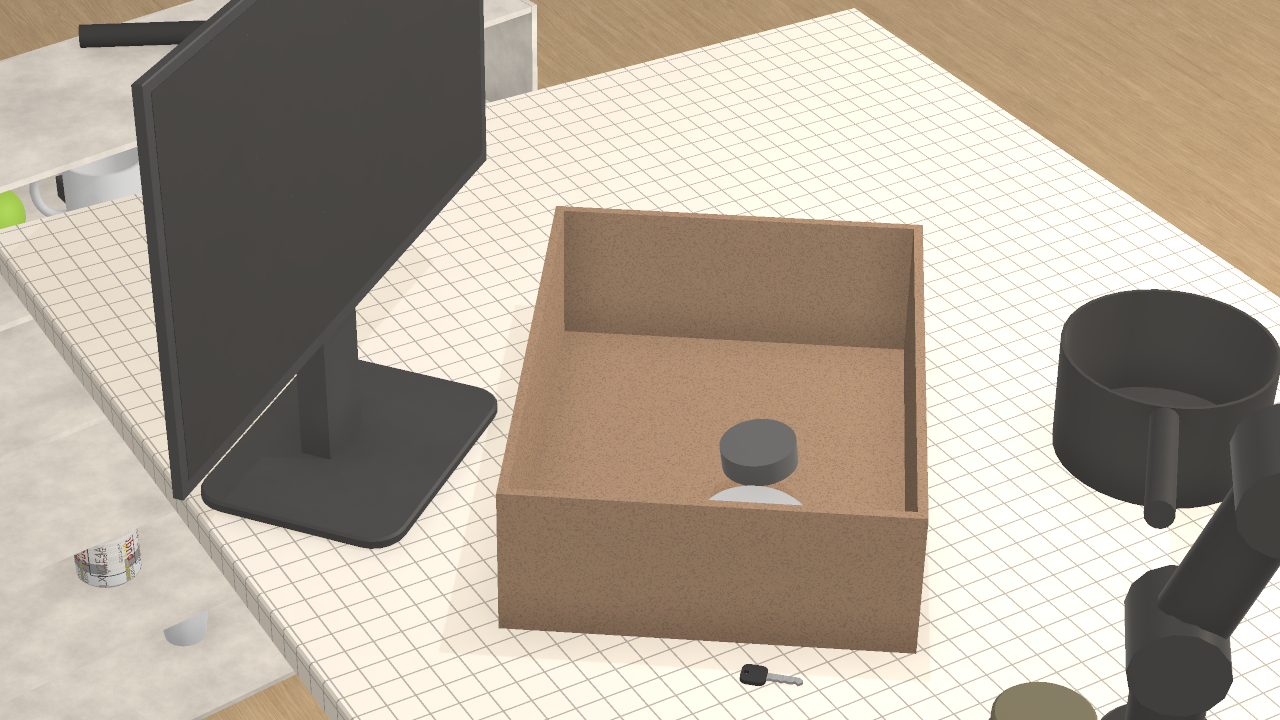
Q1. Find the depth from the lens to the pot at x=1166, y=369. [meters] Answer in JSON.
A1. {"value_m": 2.17}

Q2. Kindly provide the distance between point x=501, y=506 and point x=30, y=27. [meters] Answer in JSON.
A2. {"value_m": 2.94}

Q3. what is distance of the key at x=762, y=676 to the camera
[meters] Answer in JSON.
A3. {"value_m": 1.87}

